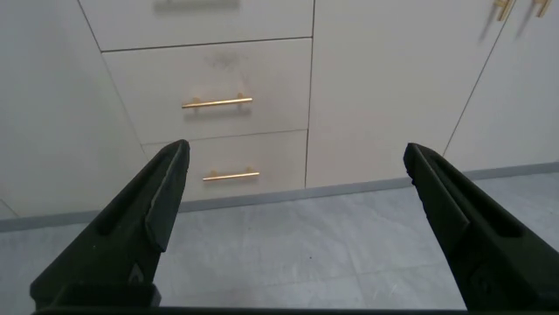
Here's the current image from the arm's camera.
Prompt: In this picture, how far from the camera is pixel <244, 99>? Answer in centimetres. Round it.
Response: Around 61 centimetres.

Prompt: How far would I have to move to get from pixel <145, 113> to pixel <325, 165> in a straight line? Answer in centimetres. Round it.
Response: Around 48 centimetres.

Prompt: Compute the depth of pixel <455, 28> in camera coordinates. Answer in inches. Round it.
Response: Around 23 inches.

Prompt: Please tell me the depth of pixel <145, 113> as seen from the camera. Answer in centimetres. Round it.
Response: Around 62 centimetres.

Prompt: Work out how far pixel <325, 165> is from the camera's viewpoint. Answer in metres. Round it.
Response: Around 0.82 metres.

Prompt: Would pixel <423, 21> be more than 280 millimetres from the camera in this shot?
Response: Yep.

